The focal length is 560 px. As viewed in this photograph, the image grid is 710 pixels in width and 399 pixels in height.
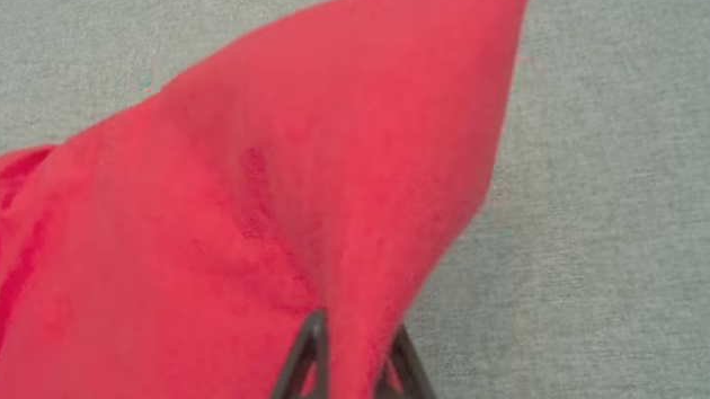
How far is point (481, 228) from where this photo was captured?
0.196 meters

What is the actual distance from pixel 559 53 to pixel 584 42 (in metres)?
0.011

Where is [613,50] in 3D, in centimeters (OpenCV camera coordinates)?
(10.2, -5.8, 23.2)

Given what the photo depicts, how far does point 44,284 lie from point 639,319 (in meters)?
0.195

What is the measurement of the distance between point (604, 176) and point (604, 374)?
0.234 feet

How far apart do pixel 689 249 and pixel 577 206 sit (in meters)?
0.037

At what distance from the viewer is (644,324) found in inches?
6.89

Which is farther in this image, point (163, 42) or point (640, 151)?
point (163, 42)

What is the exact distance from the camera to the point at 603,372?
16.9 centimetres

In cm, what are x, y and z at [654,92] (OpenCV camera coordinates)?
(11.2, -3.9, 21.9)

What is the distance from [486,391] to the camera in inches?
6.69

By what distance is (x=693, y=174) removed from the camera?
19.9 centimetres

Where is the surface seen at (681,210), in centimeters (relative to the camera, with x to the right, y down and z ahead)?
(11.1, 0.4, 19.3)

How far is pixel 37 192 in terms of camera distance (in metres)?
0.197

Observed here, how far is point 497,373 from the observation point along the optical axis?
172mm

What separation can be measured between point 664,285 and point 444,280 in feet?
0.229

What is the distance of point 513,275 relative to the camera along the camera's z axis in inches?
7.38

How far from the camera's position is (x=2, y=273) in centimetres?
18.5

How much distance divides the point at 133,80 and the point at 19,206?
0.086m
